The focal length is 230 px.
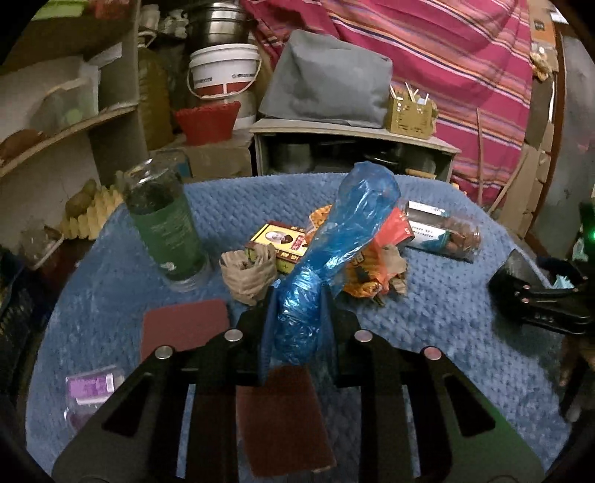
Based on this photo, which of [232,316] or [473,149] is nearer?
[232,316]

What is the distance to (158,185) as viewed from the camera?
0.491 feet

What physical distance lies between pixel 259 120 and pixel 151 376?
0.911 m

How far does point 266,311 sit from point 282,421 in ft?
0.299

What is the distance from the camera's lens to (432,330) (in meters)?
0.175

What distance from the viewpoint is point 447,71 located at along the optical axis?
0.775 metres

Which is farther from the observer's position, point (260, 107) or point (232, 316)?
point (260, 107)

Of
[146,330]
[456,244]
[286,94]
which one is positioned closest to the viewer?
[146,330]

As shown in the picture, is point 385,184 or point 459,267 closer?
point 385,184

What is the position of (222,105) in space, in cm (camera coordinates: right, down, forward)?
(-23.6, -41.3, 61.2)

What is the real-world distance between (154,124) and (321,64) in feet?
2.036

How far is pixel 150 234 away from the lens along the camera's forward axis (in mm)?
165

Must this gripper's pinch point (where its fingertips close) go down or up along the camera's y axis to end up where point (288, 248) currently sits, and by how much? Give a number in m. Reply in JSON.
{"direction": "up", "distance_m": 0.023}

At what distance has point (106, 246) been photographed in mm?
260

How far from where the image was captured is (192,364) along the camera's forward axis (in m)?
0.062

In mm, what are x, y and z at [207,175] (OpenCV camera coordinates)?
(-272, -186, 640)

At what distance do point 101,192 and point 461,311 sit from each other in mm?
961

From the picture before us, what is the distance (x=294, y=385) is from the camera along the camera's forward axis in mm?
134

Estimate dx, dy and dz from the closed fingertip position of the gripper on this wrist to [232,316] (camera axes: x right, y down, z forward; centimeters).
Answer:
(-5.9, 3.8, 6.5)

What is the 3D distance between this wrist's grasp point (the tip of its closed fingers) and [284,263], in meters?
0.103

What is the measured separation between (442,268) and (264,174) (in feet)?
2.221

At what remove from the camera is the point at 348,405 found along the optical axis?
5.16 inches

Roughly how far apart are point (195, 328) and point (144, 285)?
9.7 cm

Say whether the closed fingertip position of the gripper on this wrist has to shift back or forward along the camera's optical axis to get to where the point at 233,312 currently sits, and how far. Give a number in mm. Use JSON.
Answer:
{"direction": "forward", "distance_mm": 69}

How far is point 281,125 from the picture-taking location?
71.7cm

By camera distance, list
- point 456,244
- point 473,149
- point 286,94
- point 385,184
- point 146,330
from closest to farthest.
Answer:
1. point 385,184
2. point 146,330
3. point 456,244
4. point 286,94
5. point 473,149

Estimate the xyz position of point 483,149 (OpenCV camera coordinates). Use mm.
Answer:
(1169, -552, 1012)
